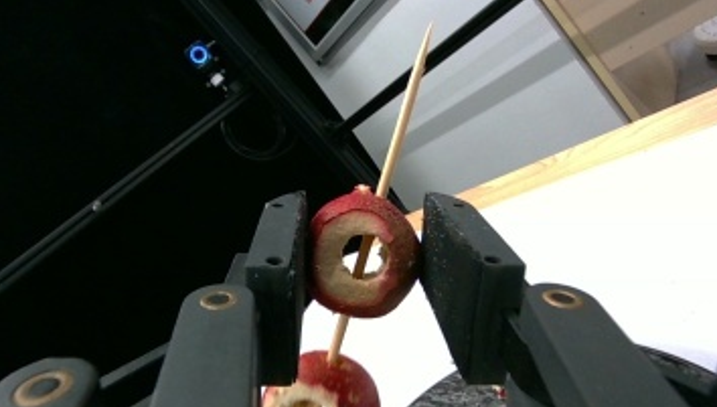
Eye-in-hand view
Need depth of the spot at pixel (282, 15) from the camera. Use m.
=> Roughly 1.557 m.
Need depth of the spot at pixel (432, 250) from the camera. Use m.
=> Roughly 0.104 m.
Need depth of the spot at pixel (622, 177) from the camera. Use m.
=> Roughly 0.336 m.
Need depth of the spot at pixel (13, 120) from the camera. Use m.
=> Roughly 1.036 m.
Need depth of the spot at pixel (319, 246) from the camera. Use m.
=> Roughly 0.104 m.
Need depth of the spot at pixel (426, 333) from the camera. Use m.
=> Roughly 0.353 m.
